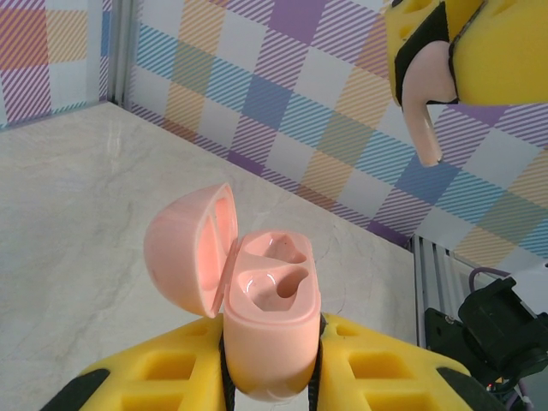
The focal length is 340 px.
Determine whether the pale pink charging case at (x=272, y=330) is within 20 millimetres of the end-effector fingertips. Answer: no
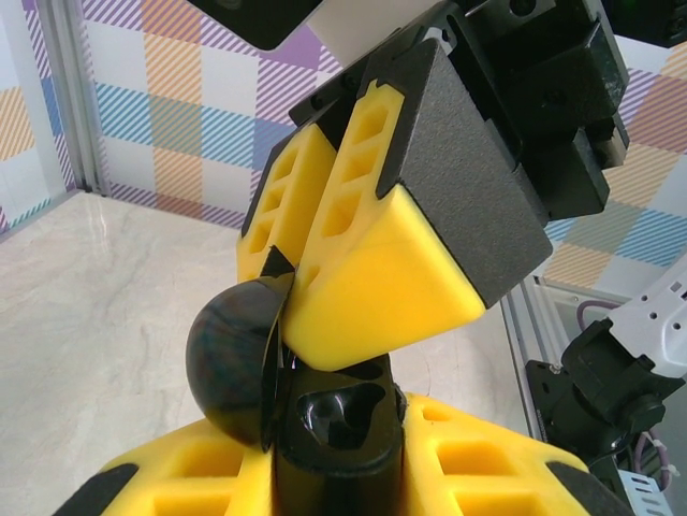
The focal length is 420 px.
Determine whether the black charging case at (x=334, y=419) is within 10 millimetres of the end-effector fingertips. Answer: no
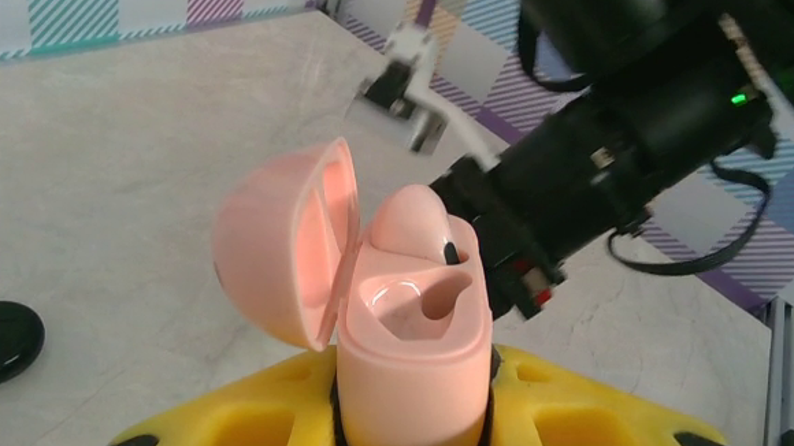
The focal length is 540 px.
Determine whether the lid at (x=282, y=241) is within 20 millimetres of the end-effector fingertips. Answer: no
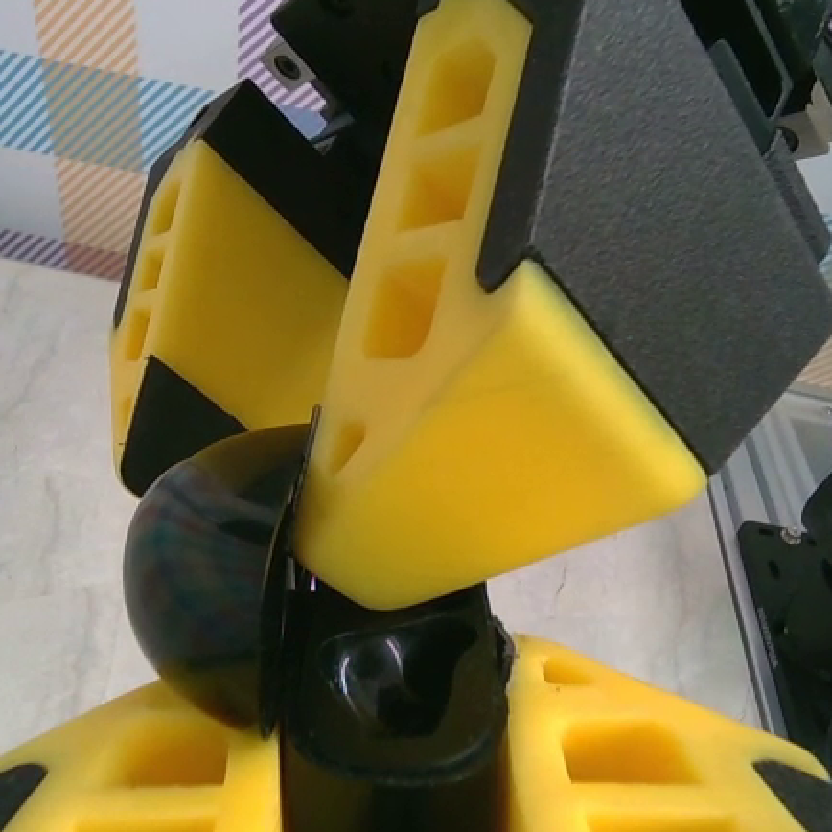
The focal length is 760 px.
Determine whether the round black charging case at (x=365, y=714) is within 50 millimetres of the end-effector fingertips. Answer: yes
